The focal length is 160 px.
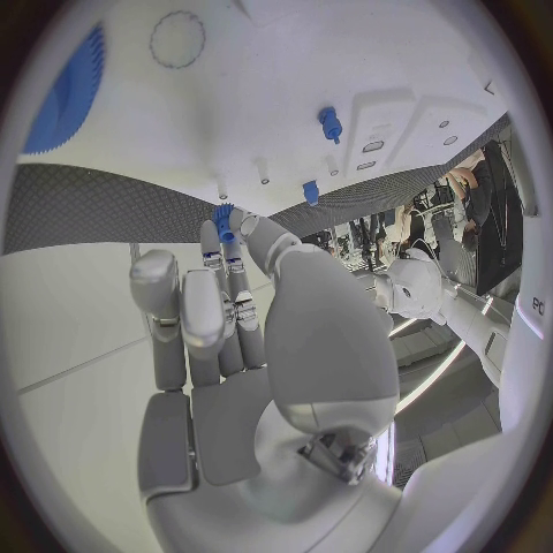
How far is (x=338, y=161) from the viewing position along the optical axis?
15.3 centimetres

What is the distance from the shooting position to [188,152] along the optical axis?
0.09 metres

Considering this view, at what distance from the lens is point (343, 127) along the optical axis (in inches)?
3.95

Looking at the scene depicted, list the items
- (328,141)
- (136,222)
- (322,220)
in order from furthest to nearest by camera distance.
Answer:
(322,220)
(136,222)
(328,141)

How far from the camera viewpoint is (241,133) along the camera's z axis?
0.303 ft

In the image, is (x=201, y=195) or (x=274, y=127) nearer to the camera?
(x=274, y=127)

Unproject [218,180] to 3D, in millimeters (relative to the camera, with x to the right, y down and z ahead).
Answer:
(-53, -77, 139)

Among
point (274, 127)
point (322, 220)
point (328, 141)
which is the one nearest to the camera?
point (274, 127)

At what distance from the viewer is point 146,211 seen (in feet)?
0.46

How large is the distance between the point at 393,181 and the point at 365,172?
0.409 feet

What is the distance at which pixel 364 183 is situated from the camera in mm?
230

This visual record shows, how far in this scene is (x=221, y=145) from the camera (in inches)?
3.85

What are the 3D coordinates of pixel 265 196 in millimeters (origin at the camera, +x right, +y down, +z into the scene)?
(-8, -89, 206)

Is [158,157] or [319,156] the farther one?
[319,156]

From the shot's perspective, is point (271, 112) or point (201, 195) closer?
point (271, 112)

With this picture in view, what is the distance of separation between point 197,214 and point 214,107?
0.15 m

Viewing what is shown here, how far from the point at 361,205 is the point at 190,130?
0.42 meters

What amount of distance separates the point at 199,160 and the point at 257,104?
5.9cm

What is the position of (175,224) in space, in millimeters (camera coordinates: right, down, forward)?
(-142, -62, 201)

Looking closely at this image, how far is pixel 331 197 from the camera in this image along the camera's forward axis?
27.8cm

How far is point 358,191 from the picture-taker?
0.27 metres

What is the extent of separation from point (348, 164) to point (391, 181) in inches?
6.59

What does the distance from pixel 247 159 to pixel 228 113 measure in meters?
0.05
